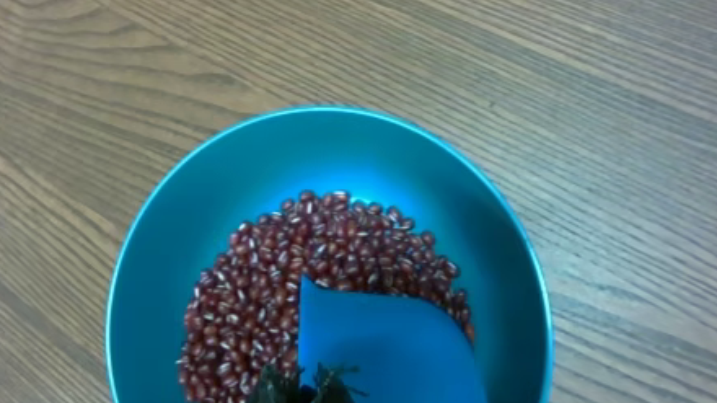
Measured from the camera, point (x=494, y=33) is 0.306 m away.
In this image, the depth of point (x=269, y=31) is roughly 0.327 m.
Point (x=356, y=163) lies at roughly 0.238 m from the camera.
